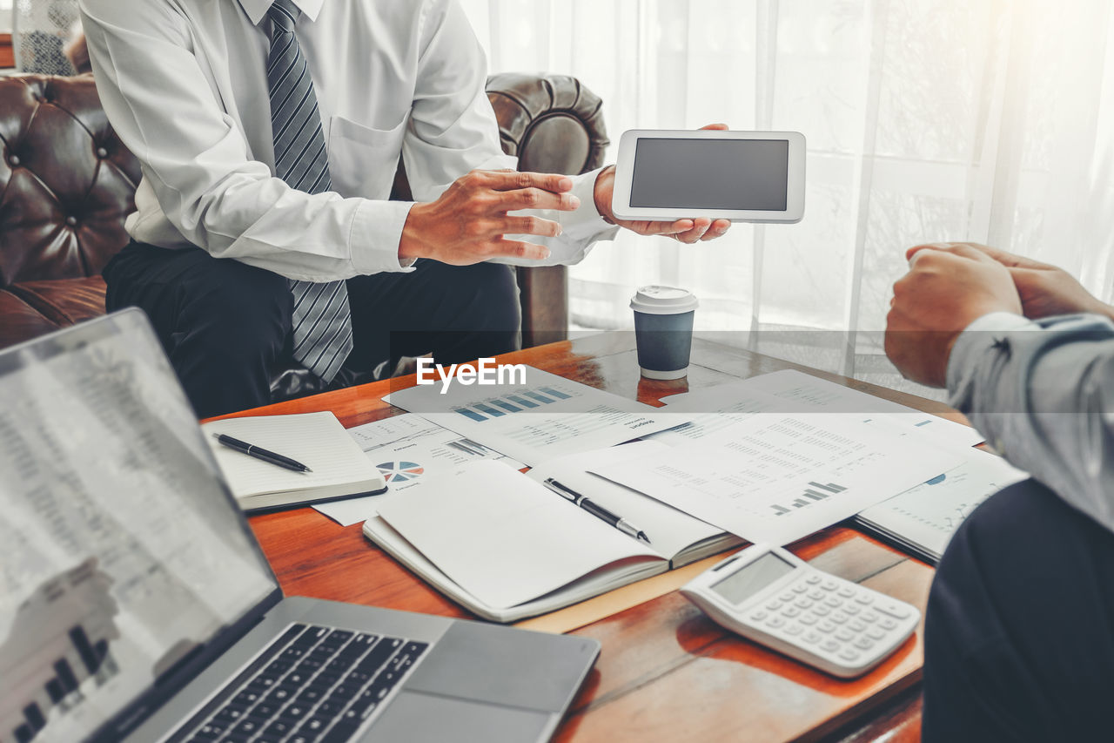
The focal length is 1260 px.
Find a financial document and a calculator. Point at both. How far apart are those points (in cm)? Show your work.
Financial document: at (783, 473), depth ≈ 117.3 cm
Calculator: at (803, 611), depth ≈ 94.3 cm
Difference in the image plane ≈ 8.9 cm
Depth difference = 117.3 − 94.3 = 23.0 cm
Straight-line distance = √(difference in the image plane² + depth difference²) = √(8.9² + 23.0²) = 24.7 cm
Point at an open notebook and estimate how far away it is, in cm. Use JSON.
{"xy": [533, 536], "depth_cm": 104.3}
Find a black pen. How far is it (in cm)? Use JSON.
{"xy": [596, 509], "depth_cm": 110.6}
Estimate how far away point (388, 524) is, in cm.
108.6
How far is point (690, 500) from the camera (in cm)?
111.6
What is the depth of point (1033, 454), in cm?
81.6
